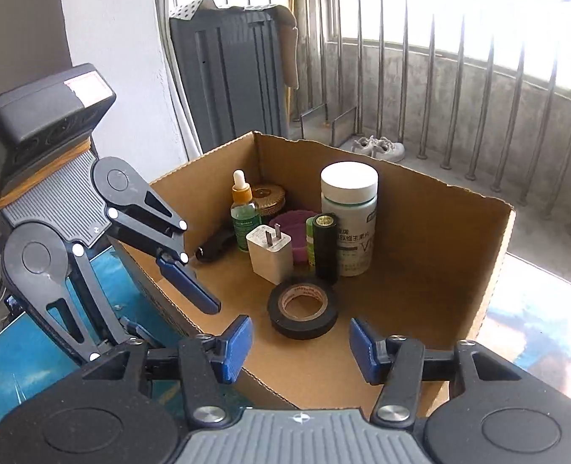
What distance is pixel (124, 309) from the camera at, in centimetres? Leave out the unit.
35.7

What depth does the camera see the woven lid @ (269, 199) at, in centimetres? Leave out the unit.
40.6

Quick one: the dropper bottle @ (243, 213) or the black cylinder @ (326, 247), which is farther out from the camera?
dropper bottle

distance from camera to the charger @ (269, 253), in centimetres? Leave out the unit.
33.1

